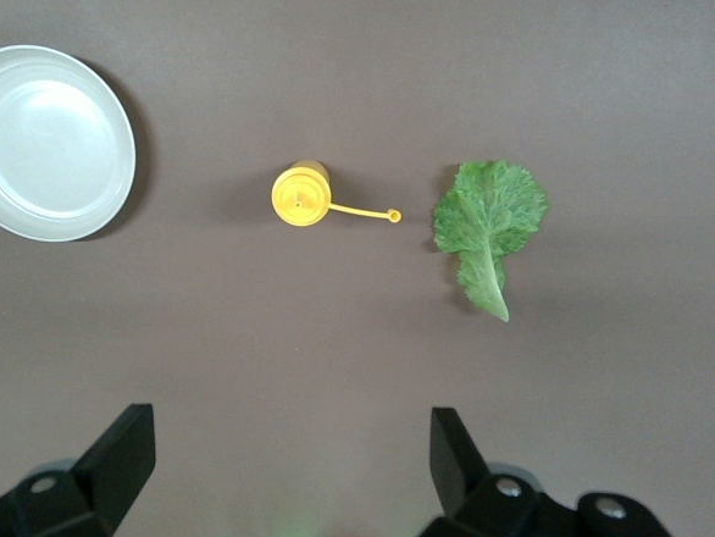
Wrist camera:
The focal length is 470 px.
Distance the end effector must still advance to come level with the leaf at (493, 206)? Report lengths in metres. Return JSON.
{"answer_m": 0.344}

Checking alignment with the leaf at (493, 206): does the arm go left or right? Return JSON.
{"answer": "right"}

